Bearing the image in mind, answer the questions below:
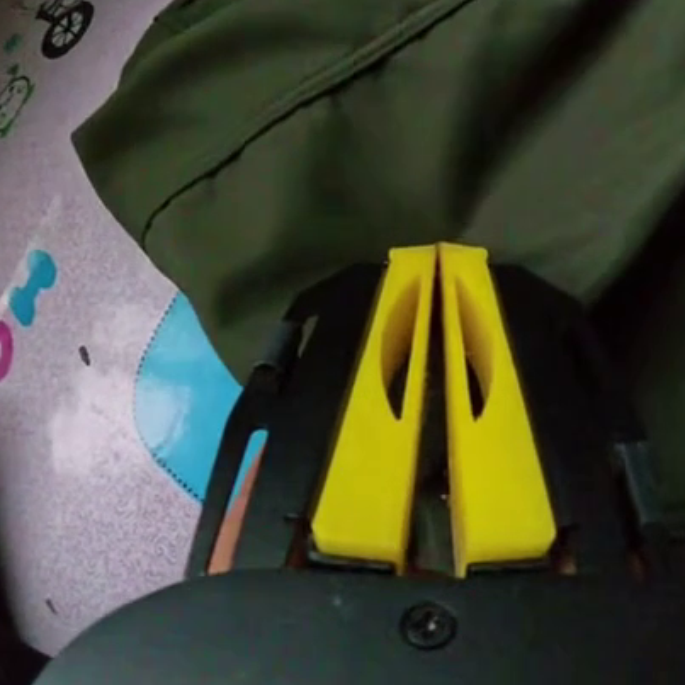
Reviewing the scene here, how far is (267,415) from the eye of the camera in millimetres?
84

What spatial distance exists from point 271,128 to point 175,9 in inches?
5.63

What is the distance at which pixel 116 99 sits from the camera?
0.773ft

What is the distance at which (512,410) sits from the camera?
3.12 inches

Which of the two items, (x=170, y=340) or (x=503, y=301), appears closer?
(x=503, y=301)

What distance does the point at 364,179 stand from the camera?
197 millimetres

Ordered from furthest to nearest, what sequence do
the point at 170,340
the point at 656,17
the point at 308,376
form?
the point at 170,340
the point at 656,17
the point at 308,376

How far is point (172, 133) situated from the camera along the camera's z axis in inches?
9.03

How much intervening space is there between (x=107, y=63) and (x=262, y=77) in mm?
185

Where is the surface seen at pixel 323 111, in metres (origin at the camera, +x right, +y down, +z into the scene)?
(-0.011, -0.101, 0.195)

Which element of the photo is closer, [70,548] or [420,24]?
[420,24]

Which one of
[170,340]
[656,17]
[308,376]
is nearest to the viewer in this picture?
[308,376]

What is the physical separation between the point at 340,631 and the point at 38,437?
12.59 inches

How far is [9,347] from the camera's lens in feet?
1.012

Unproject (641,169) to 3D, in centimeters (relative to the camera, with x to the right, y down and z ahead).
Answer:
(12.0, -6.7, 15.8)

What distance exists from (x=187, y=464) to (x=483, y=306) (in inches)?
8.36

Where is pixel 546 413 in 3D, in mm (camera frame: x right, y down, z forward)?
(35, 13, 78)

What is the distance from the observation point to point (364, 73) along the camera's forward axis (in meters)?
0.194

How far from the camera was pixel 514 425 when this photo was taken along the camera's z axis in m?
0.077

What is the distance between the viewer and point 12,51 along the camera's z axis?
1.145 feet

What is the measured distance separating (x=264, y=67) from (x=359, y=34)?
0.051 meters

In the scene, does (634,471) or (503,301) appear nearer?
(634,471)

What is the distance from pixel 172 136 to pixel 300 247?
10.2 cm
